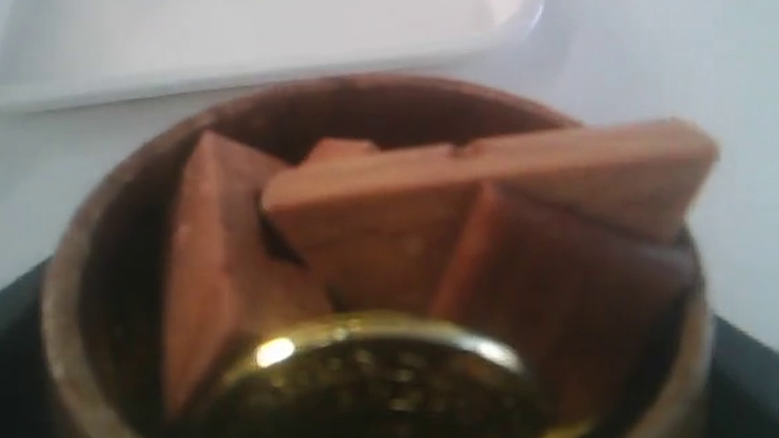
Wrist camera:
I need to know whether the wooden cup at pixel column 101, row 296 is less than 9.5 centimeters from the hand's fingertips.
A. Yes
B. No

A. Yes

